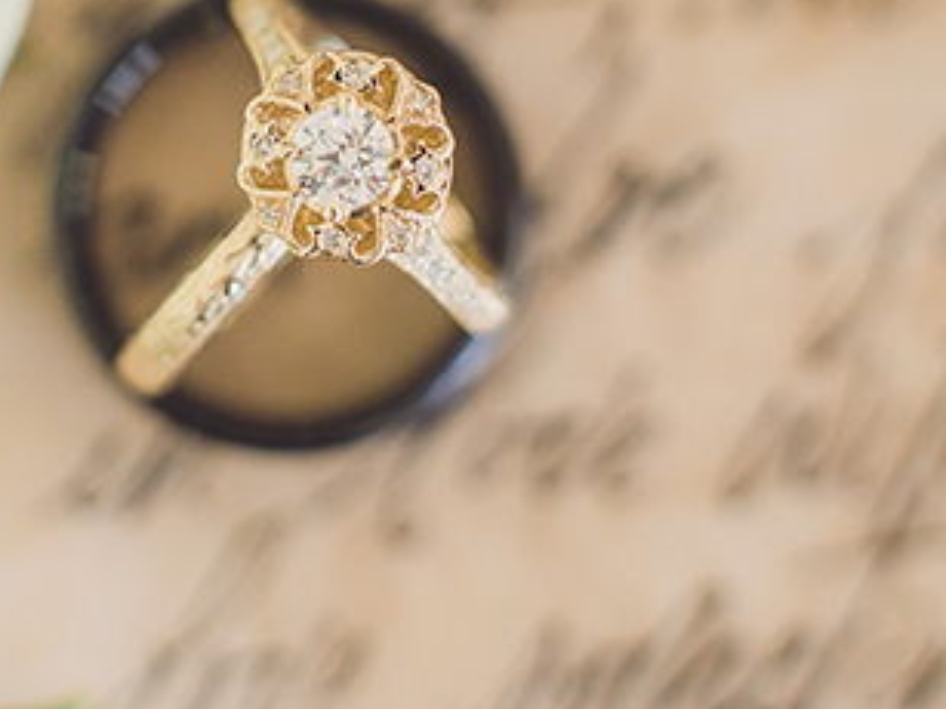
How wide is the gold engagement ring from the gripper's point of view?
A. 7 centimetres
B. 4 centimetres
C. 2 centimetres
=> C
will need to grip the gold prong setting at (346, 155), how wide is it
=> 1 centimetre.
